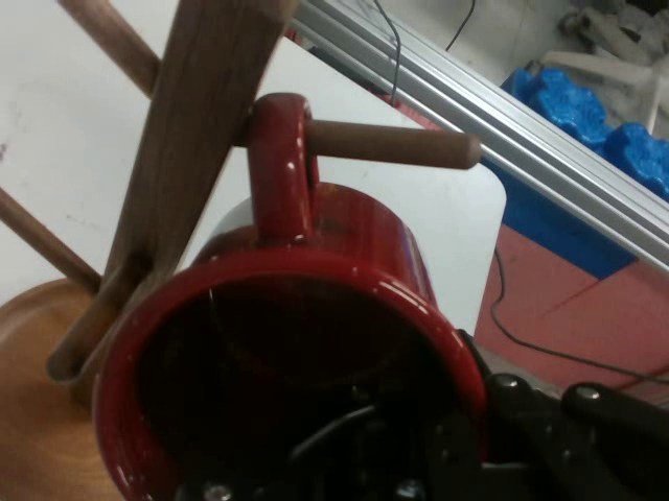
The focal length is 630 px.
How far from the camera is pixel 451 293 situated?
540mm

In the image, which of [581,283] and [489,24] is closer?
[581,283]

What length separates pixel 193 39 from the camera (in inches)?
5.66

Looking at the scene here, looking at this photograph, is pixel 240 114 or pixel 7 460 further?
pixel 7 460

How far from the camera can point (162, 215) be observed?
7.72 inches

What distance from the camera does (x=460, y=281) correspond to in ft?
1.814

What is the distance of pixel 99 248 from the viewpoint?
427mm

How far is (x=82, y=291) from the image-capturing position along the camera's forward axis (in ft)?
1.282

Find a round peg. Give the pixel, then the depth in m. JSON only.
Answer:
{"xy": [398, 144], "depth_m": 0.157}

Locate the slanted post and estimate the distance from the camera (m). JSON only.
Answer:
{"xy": [199, 136], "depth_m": 0.166}

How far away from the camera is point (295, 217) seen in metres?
0.135

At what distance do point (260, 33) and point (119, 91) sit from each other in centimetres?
39.6

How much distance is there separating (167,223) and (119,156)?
0.969 ft

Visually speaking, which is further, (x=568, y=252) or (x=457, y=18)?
(x=457, y=18)

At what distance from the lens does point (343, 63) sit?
2.682ft

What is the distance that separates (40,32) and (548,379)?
1.130 m

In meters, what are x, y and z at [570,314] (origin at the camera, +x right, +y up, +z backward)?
(0.428, -0.119, -1.160)

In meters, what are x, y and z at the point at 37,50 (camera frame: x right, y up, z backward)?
(-0.225, 0.151, -0.482)

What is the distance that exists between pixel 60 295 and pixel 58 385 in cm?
5.5
